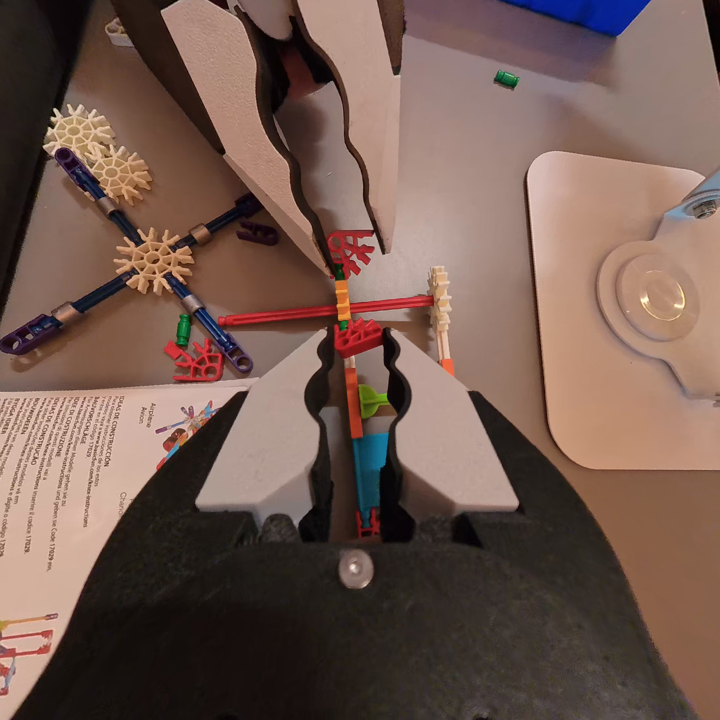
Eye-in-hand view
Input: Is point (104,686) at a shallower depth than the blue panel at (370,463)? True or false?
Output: True.
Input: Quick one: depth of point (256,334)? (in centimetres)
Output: Approx. 17.6 centimetres.
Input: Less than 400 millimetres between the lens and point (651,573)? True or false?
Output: True.
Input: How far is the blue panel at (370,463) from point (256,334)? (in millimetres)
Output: Approx. 98 millimetres.
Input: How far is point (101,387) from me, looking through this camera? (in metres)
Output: Approx. 0.160 metres.
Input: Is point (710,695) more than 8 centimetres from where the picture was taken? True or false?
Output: True.
